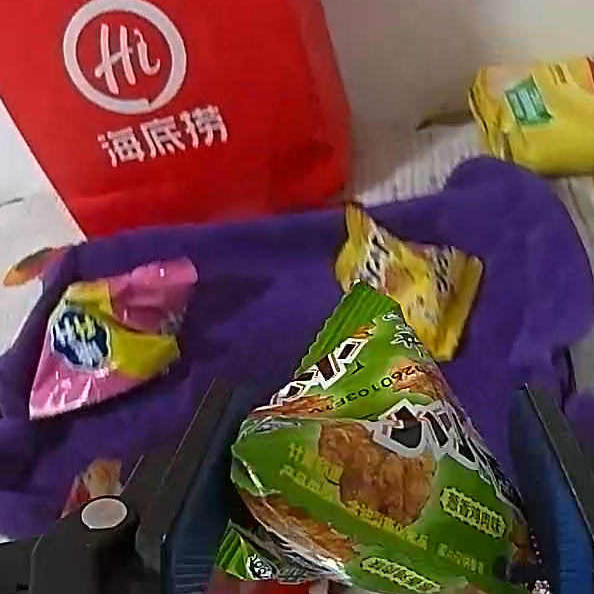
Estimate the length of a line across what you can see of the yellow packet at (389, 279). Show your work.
Actual size ≈ 8.2 cm
Edges: (336, 257), (469, 314)
Size in pixels = sqrt((469 - 336)^2 + (314 - 257)^2) = 145 px
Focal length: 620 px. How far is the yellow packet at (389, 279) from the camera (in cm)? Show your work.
Depth = focal length * actual size / size in pixels = 620 * 8.2 / 145 = 35.1 cm
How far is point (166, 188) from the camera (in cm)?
42.5
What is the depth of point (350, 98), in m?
0.51
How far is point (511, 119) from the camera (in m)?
0.40
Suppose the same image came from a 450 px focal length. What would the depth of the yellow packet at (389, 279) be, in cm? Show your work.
Depth = focal length * actual size / size in pixels = 450 * 8.2 / 145 = 25.4 cm
